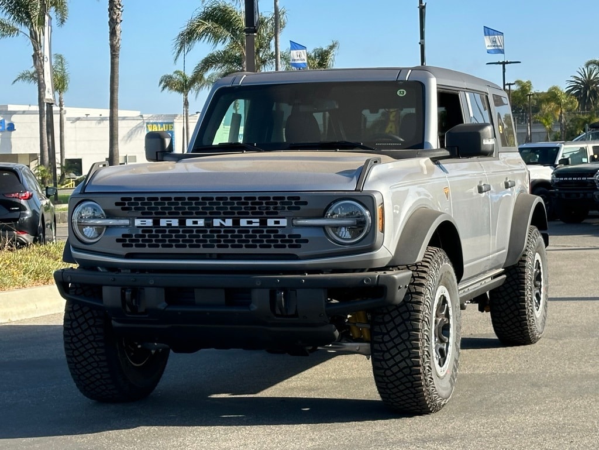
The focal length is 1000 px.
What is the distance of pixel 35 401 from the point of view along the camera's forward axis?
6402 millimetres

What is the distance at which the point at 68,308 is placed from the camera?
595 cm

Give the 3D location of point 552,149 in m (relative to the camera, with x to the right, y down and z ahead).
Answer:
(6.14, -1.83, 24.20)

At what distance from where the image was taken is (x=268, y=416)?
5832 mm

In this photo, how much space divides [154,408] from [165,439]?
31.7 inches

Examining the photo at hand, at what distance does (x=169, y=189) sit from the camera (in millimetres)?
5414

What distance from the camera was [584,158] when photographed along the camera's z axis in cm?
2403

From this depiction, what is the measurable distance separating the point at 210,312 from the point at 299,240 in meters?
0.61

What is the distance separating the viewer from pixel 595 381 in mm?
6621

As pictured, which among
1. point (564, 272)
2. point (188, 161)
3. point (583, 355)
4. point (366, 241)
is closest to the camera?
point (366, 241)

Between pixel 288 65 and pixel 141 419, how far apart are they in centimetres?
4238

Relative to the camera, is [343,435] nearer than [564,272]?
Yes

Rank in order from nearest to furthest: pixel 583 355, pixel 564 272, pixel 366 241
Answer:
1. pixel 366 241
2. pixel 583 355
3. pixel 564 272

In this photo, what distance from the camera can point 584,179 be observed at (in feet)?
70.7

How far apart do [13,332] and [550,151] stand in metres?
17.6

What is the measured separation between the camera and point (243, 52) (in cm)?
4172

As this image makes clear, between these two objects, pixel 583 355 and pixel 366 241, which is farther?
pixel 583 355

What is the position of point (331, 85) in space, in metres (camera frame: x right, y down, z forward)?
(0.23, -0.98, 7.05)

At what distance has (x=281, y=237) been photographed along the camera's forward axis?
17.2 ft

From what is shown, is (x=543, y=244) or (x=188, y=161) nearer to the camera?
(x=188, y=161)

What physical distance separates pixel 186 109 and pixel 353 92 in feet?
241

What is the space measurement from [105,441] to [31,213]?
9398 mm

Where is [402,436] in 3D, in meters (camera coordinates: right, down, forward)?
(0.54, 1.12, 5.28)
